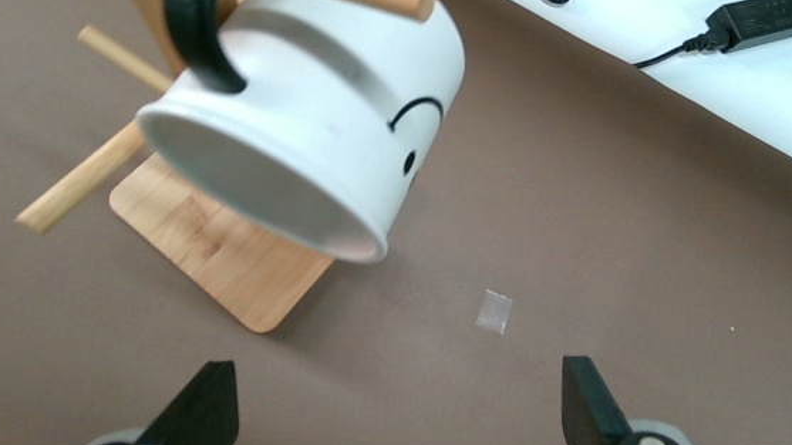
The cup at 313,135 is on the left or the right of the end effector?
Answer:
left
